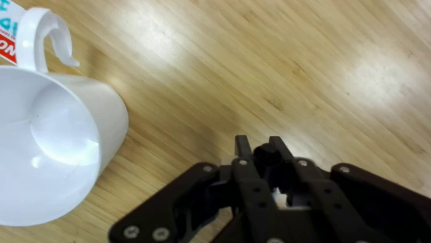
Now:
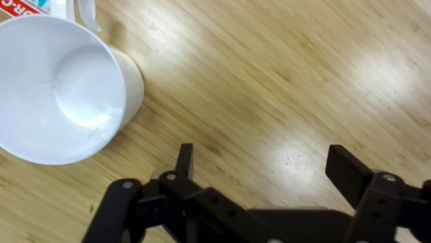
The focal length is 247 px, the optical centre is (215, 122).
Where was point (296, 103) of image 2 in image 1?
[287, 132]
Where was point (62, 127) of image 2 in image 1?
[37, 167]
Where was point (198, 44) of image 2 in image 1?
[185, 72]
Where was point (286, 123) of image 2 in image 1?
hidden
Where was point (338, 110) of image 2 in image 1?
[331, 138]
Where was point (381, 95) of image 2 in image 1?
[375, 122]
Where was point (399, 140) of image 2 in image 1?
[393, 167]
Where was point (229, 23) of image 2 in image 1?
[217, 51]
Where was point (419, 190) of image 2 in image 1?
on the gripper
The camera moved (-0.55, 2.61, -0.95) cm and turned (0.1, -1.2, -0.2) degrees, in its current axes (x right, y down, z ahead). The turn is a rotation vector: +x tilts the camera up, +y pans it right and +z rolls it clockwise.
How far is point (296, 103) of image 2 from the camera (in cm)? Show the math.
Same point in image 1: (287, 132)
Lens distortion: small
Corrected for the turn = (287, 132) rotated by (-0.1, 1.2, 0.2) degrees = (293, 133)
Shift in y = 133 − 103 = 30 px
Pixels from centre = 133 − 122 = 11 px
Depth = (focal length × move down − pixels from centre × move ahead) ÷ shift = (247 × 2.61 − 11 × (-0.95)) ÷ 30 = (644.67 − (-10.45)) ÷ 30 = 655.12 ÷ 30 = 21.8 cm
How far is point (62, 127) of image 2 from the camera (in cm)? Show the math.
Same point in image 1: (37, 167)
Lens distortion: small
Corrected for the turn = (37, 167) rotated by (-0.1, 1.2, 0.2) degrees = (45, 166)
Shift in y = 166 − 127 = 39 px
Pixels from centre = 166 − 122 = 44 px
Depth = (focal length × move down − pixels from centre × move ahead) ÷ shift = (247 × 2.61 − 44 × (-0.95)) ÷ 39 = (644.67 − (-41.8)) ÷ 39 = 686.47 ÷ 39 = 17.6 cm
